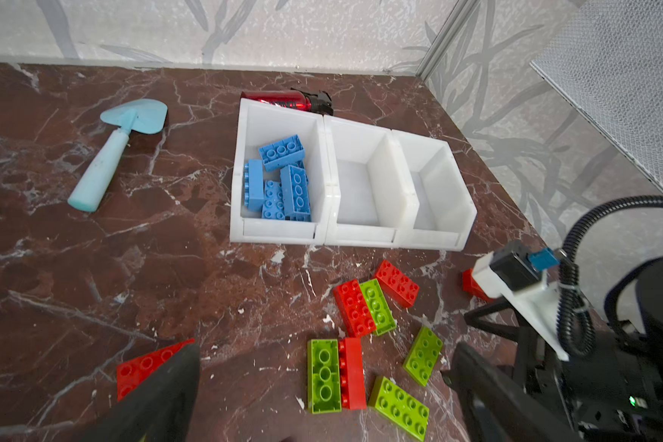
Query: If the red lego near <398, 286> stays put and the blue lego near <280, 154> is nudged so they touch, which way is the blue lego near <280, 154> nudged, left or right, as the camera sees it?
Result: right
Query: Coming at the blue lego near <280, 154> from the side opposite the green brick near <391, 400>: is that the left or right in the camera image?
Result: left
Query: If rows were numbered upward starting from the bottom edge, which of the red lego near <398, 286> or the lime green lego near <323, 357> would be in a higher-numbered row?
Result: the red lego
